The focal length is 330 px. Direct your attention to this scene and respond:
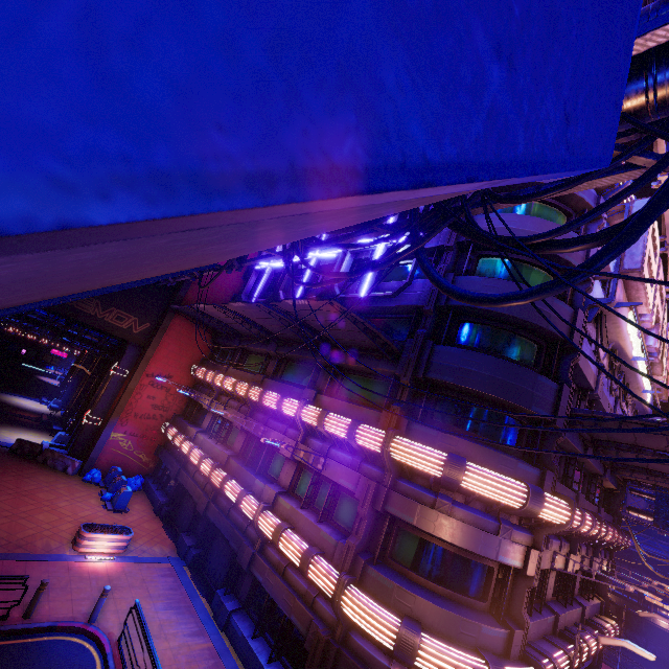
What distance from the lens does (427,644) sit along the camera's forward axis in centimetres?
887

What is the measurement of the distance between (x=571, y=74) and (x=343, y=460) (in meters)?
13.5

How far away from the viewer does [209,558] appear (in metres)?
16.7

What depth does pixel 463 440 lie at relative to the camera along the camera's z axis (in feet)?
35.7

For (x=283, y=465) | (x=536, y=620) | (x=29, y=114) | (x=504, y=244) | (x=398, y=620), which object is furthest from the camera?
(x=283, y=465)

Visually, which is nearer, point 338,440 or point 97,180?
point 97,180

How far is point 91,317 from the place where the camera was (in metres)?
23.7

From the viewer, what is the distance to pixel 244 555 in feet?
46.7

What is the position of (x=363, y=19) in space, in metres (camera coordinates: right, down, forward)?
(0.05, -0.58, 0.61)

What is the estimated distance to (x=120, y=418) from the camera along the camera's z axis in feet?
77.5

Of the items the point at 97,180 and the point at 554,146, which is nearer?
the point at 97,180

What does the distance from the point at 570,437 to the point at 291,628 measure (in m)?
12.8

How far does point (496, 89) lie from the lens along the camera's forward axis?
0.96 m

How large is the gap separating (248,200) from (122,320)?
95.7ft

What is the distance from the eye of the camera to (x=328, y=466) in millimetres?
13438

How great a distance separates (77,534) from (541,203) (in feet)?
81.2

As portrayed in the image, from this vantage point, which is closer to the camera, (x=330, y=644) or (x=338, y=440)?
(x=330, y=644)

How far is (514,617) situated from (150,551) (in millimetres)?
16326

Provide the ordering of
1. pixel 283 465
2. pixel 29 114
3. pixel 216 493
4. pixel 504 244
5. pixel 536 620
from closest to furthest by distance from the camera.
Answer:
pixel 29 114, pixel 504 244, pixel 536 620, pixel 283 465, pixel 216 493

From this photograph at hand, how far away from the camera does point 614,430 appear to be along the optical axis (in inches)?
122

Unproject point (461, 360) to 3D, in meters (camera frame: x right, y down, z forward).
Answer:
(4.49, 0.90, 11.82)

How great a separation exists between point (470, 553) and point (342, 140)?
12801mm

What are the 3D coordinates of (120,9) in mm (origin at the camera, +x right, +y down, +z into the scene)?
(-238, -362, 373)
